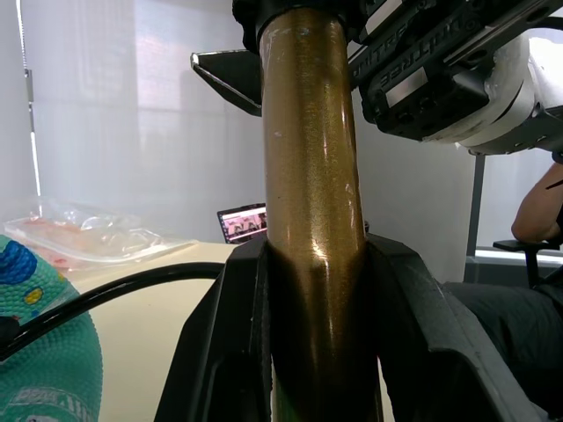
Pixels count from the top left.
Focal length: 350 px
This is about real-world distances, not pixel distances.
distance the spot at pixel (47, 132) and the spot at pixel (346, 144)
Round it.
~40 in.

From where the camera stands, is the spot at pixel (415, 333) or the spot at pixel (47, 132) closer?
The spot at pixel (415, 333).

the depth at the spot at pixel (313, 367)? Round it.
~3 in.

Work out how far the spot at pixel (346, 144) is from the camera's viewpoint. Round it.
~4 in.

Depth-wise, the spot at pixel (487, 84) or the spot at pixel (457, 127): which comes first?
The spot at pixel (487, 84).

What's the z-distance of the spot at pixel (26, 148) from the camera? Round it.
~32 in.

